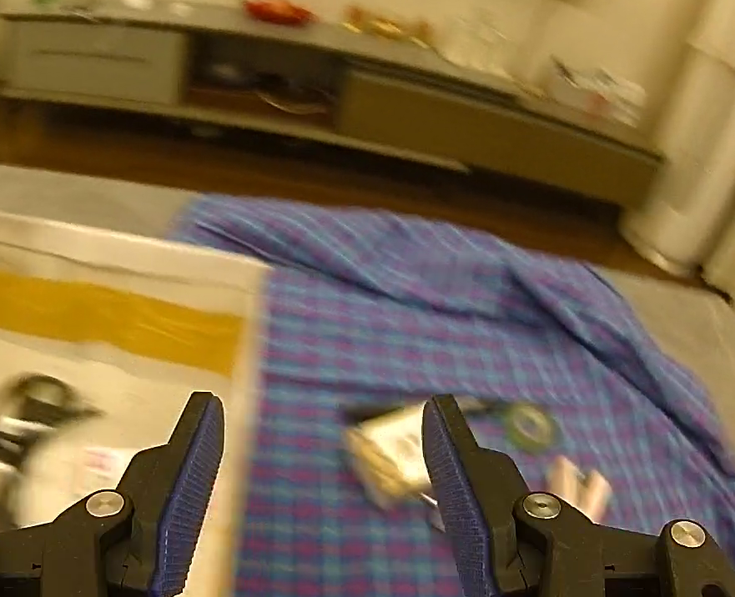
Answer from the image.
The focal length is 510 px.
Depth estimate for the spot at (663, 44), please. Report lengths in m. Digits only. 1.62
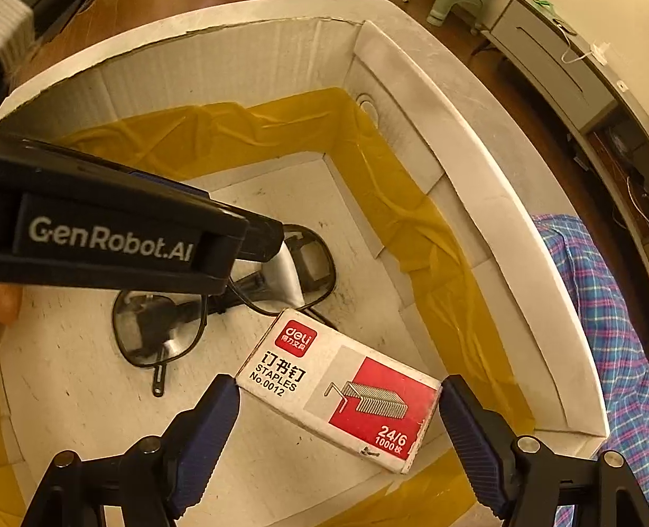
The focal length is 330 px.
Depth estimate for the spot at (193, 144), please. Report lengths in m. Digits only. 0.18
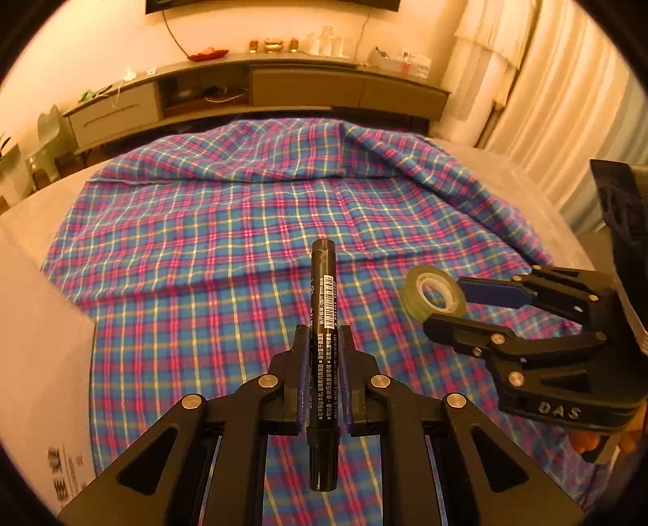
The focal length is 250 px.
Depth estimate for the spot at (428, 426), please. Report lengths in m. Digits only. 0.06
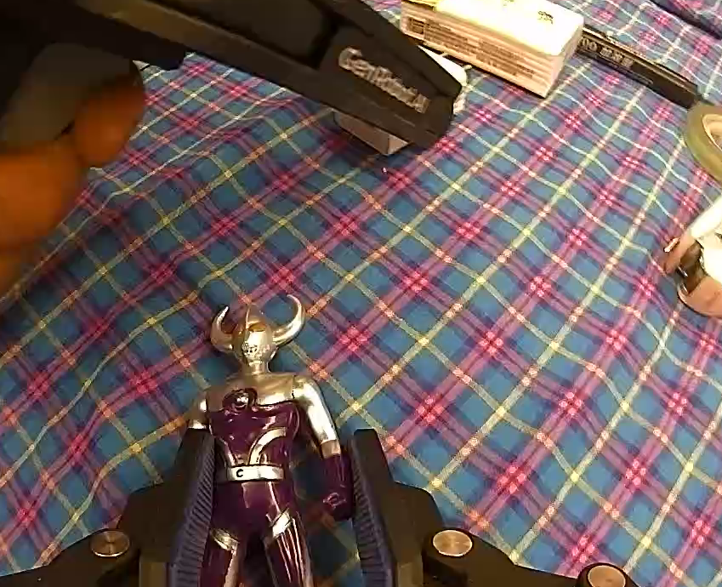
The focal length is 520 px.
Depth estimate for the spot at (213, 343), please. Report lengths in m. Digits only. 0.14
